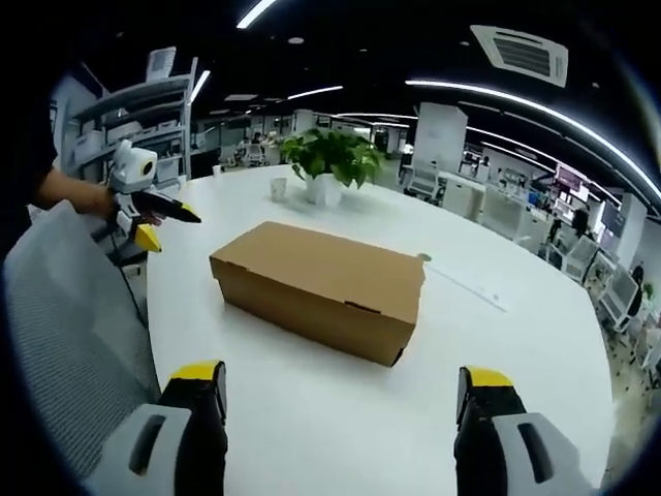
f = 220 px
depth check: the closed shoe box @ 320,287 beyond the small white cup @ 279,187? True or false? false
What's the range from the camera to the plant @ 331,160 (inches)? 26.8 in
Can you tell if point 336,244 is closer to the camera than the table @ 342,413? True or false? false
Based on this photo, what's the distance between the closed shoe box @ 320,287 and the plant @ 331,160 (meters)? 0.574 m
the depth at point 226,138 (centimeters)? 516.6 cm
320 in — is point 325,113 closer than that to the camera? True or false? true
